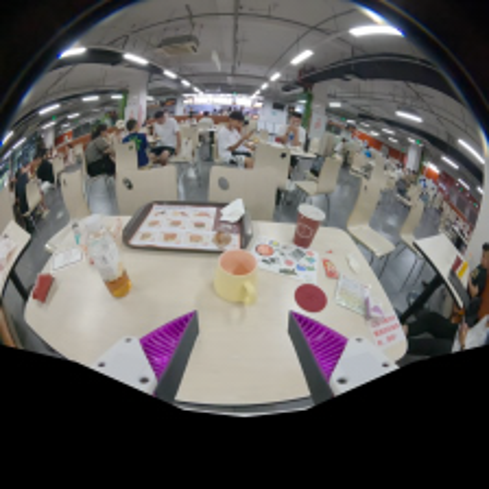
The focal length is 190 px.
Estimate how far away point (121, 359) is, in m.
0.068
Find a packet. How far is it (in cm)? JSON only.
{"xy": [385, 328], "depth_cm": 36.8}
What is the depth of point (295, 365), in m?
0.308
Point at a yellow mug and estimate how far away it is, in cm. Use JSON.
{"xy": [236, 276], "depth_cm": 37.2}
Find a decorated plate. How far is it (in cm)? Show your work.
Position in the image: (276, 254)
Endpoints: (253, 250), (314, 267)
Size in the image = √((314 - 253)² + (267 - 250)²) = 63 px
True size ≈ 19.3 cm
Distance = focal length × true size / size in the image = 190 × 19.3 / 63 = 58.2 cm
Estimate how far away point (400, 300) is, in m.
1.405
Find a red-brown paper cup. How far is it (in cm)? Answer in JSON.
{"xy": [308, 225], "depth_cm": 55.7}
